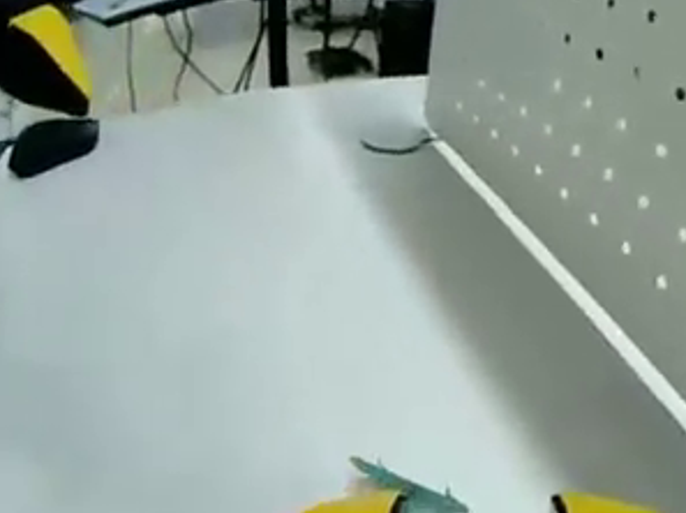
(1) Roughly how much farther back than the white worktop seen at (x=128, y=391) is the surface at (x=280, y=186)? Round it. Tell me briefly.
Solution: 14 centimetres farther.
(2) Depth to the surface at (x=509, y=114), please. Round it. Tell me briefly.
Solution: Around 27 centimetres.
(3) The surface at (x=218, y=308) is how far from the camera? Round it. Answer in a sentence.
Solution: It's 25 centimetres away.
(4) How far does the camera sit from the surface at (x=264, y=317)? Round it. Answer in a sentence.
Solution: The depth is 24 centimetres.
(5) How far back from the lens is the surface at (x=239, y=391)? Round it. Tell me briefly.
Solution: Roughly 21 centimetres.
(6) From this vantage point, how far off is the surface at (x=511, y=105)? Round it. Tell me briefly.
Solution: Somewhere near 27 centimetres.
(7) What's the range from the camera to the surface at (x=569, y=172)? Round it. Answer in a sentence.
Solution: The depth is 23 centimetres.
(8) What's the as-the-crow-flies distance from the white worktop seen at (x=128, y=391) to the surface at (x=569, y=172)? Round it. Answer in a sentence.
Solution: The distance is about 24 centimetres.
